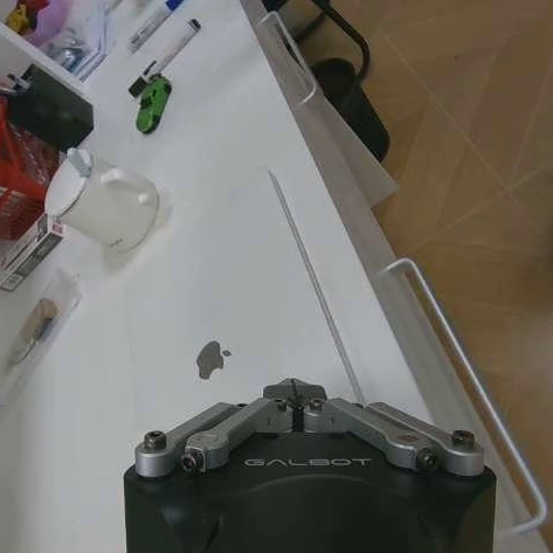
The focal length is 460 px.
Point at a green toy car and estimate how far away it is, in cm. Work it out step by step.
Pixel: (152, 103)
Opposite edges: (142, 132), (162, 76)
Size in pixels = √((162 − 142)² + (132 − 76)²) = 59 px
True size ≈ 8.2 cm
Distance = focal length × true size ÷ size in pixels = 460 × 8.2 ÷ 59 = 63.9 cm
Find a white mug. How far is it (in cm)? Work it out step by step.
Pixel: (112, 204)
Opposite edges: (54, 179), (152, 228)
Size in pixels = √((152 − 54)² + (228 − 179)²) = 110 px
True size ≈ 12.0 cm
Distance = focal length × true size ÷ size in pixels = 460 × 12.0 ÷ 110 = 50.2 cm
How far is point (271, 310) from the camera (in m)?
0.376
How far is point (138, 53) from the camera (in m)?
0.746
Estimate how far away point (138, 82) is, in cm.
67.5
